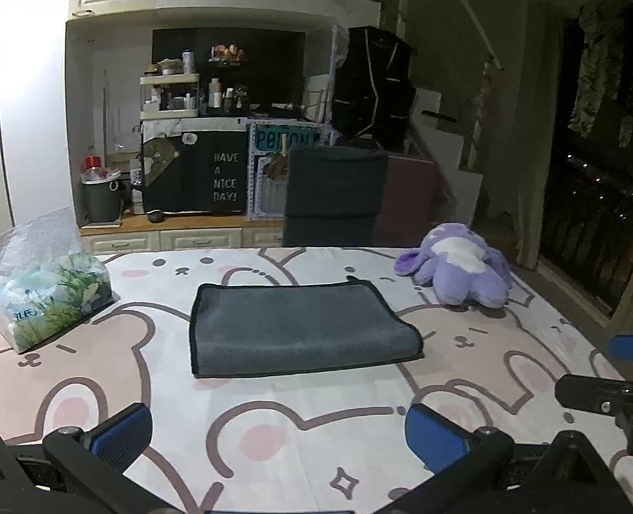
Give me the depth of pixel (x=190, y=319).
0.51 m.
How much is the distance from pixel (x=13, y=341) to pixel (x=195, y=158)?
roughly 1.83 m
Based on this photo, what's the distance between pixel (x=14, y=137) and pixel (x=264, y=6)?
I'd say 1.50 m.
